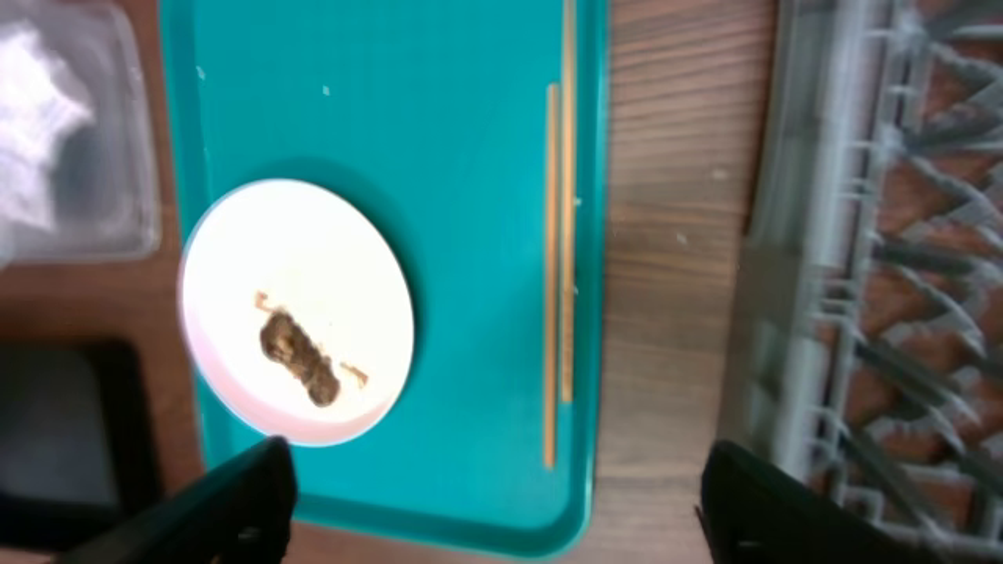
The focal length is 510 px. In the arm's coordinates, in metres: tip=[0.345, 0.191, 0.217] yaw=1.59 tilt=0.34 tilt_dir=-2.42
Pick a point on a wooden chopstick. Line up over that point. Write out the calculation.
Wooden chopstick: pixel (552, 88)
Spot straight below the gripper: (581, 278)
Error right in the picture ≈ -0.021 m
Error up in the picture ≈ 0.111 m
Picture right, in the arm's axes = (cos(yaw), sin(yaw)) = (cos(1.59), sin(1.59)) = (-0.019, 1.000)
Picture up, in the arm's axes = (-sin(yaw), cos(yaw)) = (-1.000, -0.019)
Move = error right × picture right + error up × picture up = -0.021 × (-0.019, 1.000) + 0.111 × (-1.000, -0.019) = (-0.111, -0.023) m
New position = tip + move = (0.345, 0.191) + (-0.111, -0.023) = (0.234, 0.168) m
Distance to move = √((-0.111)² + (-0.023)²) = 0.113 m
Lined up already (within 0.02 m)? 0.113 ≥ 0.02, so no
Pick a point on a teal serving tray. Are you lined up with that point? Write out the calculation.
Teal serving tray: pixel (370, 99)
Spot straight below the gripper: (581, 278)
Error right in the picture ≈ -0.140 m
Error up in the picture ≈ 0.110 m
Picture right, in the arm's axes = (cos(yaw), sin(yaw)) = (cos(1.59), sin(1.59)) = (-0.019, 1.000)
Picture up, in the arm's axes = (-sin(yaw), cos(yaw)) = (-1.000, -0.019)
Move = error right × picture right + error up × picture up = -0.140 × (-0.019, 1.000) + 0.110 × (-1.000, -0.019) = (-0.107, -0.142) m
New position = tip + move = (0.345, 0.191) + (-0.107, -0.142) = (0.238, 0.049) m
Distance to move = √((-0.107)² + (-0.142)²) = 0.178 m
Lined up (within 0.02 m)? 0.178 ≥ 0.02, so no
